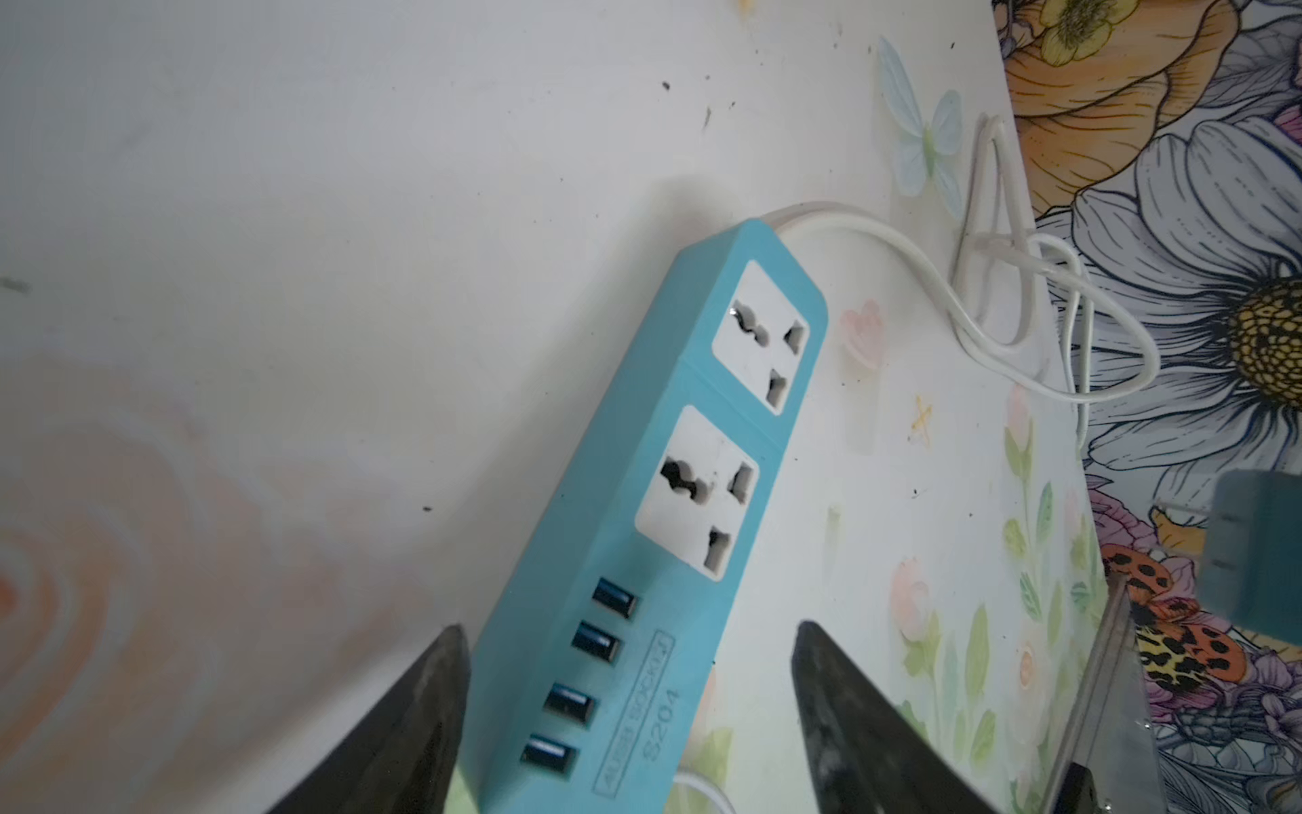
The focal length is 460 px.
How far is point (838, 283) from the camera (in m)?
0.219
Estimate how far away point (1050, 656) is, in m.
0.341
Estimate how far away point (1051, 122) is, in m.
0.403
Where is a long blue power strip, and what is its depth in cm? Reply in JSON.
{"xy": [599, 642], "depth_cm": 10.6}
